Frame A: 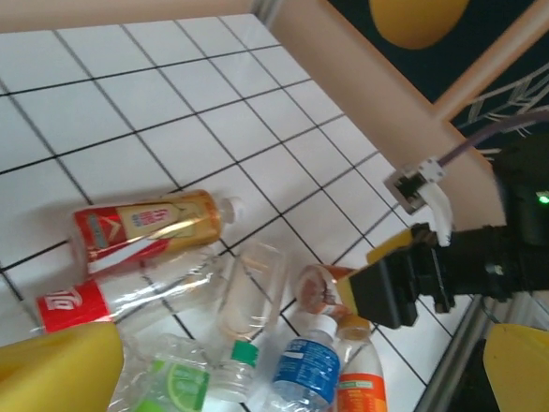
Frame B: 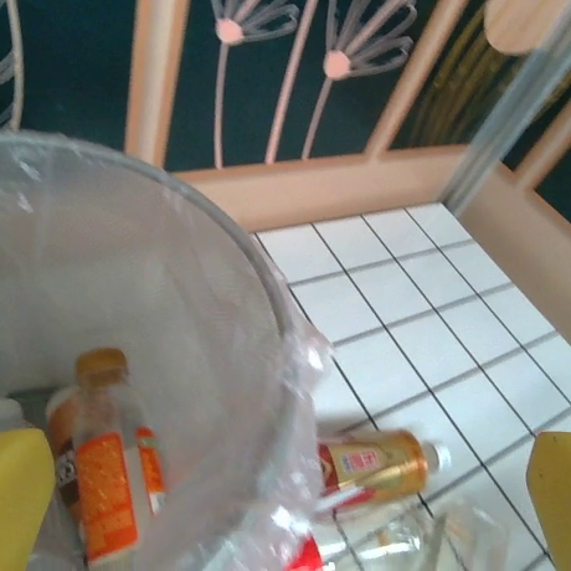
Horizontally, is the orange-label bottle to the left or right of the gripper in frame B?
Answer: left
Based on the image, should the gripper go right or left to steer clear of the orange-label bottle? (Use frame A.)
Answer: left
